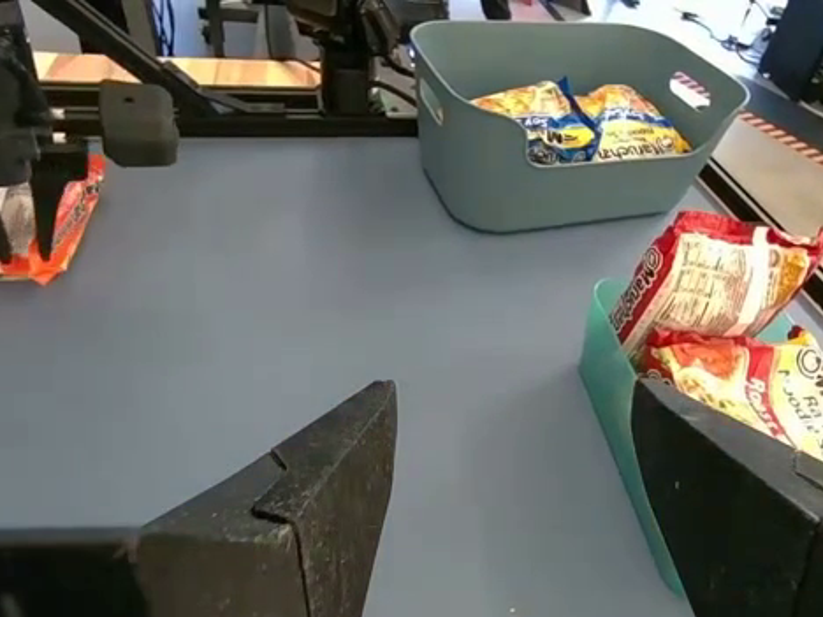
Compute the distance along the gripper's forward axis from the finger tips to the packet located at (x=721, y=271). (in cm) Something like 22.0 cm.
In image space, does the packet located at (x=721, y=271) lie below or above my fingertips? The packet located at (x=721, y=271) appears above the fingertips in the 2D image.
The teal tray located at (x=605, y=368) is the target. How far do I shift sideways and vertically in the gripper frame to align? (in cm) The gripper should go 6.7 cm to the right and 9.8 cm down.
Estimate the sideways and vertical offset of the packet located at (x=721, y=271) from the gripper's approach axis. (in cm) The sideways and vertical offset from the gripper's axis to the packet located at (x=721, y=271) is 12.7 cm to the right and 3.5 cm down.
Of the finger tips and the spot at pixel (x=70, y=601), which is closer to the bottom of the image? The spot at pixel (x=70, y=601) is closer to the bottom edge than the finger tips.
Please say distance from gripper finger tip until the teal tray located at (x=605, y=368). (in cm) 25.4 cm from the fingertips.
